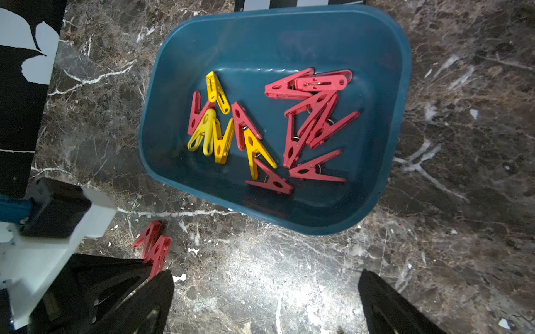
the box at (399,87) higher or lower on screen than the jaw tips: higher
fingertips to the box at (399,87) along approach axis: 75 mm
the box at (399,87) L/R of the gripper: right
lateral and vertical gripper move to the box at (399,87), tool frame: 90 mm right, then 79 mm up
